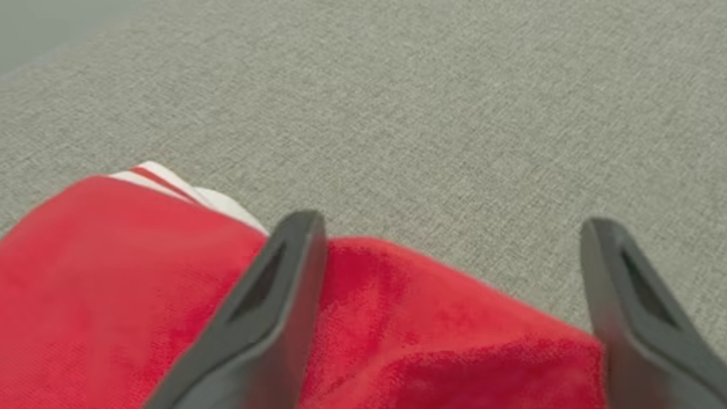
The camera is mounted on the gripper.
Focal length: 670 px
From the camera, how far is the spot at pixel x=498, y=255 in cm? No need to be exact.
Answer:
21 cm
camera to the spot at pixel x=589, y=90 distance pls
(Unit: cm) No need to be exact.
Answer:
26 cm
How far off is the spot at pixel x=225, y=30 from whoever took this picture in cm? No need to be exact.
Answer:
32 cm
